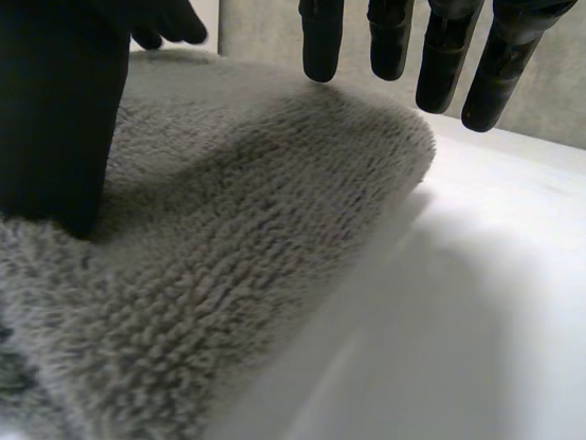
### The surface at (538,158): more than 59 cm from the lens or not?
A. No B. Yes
A.

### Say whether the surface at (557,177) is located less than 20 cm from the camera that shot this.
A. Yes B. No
B.

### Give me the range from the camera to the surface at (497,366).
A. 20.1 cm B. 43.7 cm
A.

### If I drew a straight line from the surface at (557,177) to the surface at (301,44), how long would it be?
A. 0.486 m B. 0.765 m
A.

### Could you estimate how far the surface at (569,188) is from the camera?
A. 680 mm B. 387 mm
B.

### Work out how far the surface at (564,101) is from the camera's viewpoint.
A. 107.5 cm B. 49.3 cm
B.

